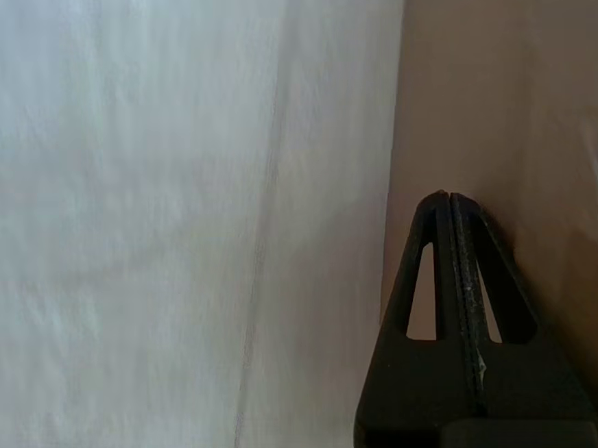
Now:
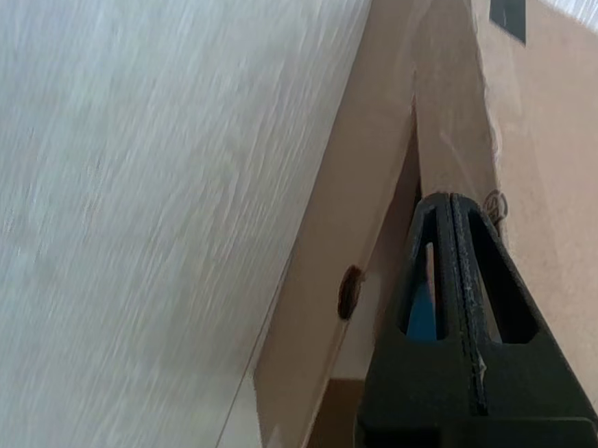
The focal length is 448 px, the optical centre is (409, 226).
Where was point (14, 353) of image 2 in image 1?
out of view
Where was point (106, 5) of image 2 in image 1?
out of view
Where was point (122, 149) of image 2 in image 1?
out of view
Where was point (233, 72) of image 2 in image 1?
out of view
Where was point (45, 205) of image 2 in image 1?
out of view
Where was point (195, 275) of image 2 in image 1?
[70, 123]
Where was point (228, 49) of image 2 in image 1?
out of view
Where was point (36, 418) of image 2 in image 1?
out of view
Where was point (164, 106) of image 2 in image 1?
out of view
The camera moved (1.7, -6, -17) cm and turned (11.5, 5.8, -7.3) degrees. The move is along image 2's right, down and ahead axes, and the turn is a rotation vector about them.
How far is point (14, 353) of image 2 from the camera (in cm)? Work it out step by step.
In image 1: out of view, so can't triangulate
Estimated depth ≈ 29.7 cm
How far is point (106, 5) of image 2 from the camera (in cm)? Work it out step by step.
In image 1: out of view, so can't triangulate
Estimated depth ≈ 25.4 cm
